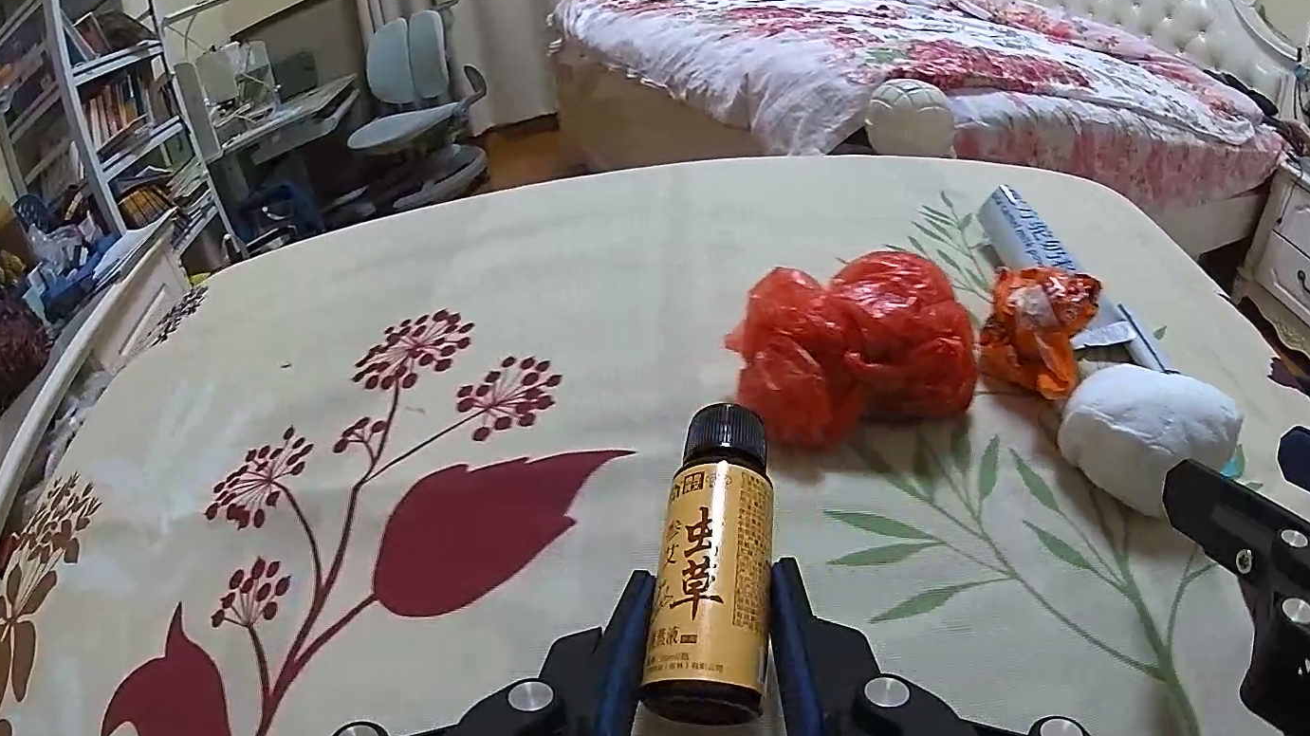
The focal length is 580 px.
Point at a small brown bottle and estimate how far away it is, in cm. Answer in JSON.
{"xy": [710, 563], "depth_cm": 10.8}
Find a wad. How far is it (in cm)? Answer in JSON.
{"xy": [1144, 429], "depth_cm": 13.0}
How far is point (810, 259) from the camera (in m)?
0.25
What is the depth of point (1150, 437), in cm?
12.9
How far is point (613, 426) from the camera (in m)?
0.19
